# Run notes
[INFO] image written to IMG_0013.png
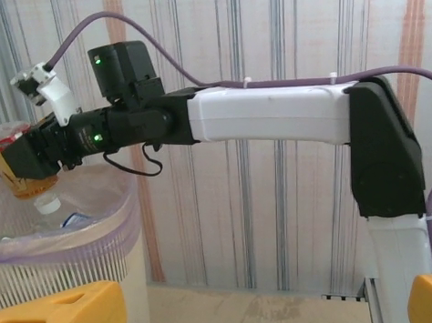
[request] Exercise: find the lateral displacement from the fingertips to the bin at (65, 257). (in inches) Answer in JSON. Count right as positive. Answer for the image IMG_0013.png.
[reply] {"right_in": -9.2}
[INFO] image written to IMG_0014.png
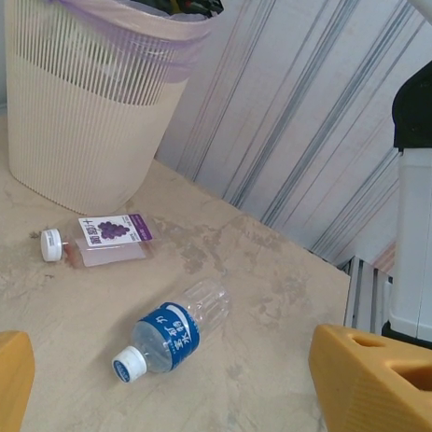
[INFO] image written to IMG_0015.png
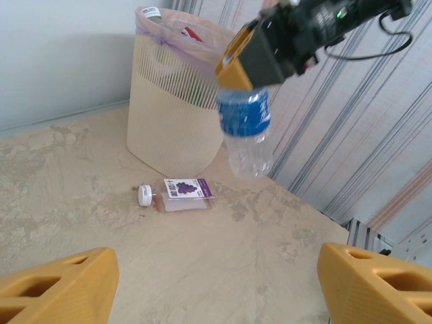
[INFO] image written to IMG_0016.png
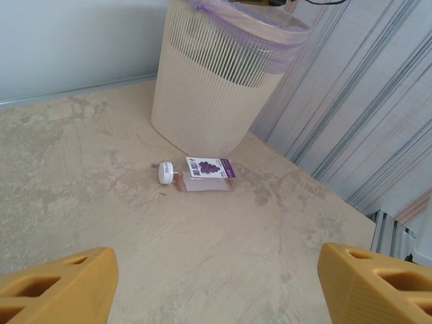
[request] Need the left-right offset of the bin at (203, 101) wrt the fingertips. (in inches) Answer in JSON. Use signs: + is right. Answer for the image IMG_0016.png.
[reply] {"right_in": -0.8}
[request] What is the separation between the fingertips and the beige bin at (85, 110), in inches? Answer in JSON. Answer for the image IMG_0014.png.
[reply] {"estimate_in": 15.0}
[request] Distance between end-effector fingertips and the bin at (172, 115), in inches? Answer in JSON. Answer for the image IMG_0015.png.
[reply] {"estimate_in": 16.6}
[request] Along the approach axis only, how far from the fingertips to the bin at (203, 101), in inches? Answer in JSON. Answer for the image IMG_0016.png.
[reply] {"estimate_in": 15.8}
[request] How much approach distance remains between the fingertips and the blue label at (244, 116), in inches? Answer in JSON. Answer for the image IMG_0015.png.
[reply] {"estimate_in": 9.1}
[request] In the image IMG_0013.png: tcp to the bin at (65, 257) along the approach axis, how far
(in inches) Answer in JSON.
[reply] {"estimate_in": 10.0}
